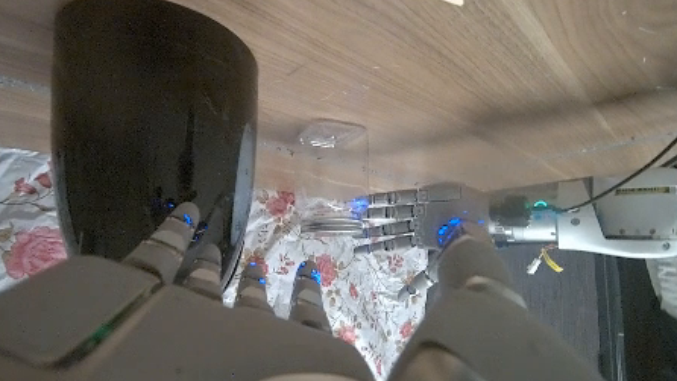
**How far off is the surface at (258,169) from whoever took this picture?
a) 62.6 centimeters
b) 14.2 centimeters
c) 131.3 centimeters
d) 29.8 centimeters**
a

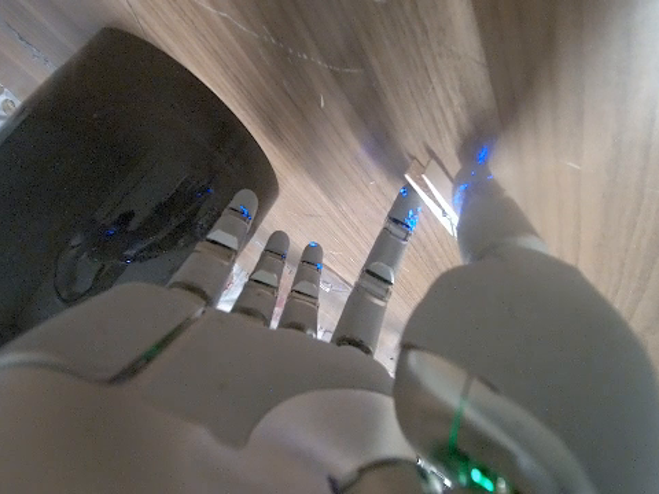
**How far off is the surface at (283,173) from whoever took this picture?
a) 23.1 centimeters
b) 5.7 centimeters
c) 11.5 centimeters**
a

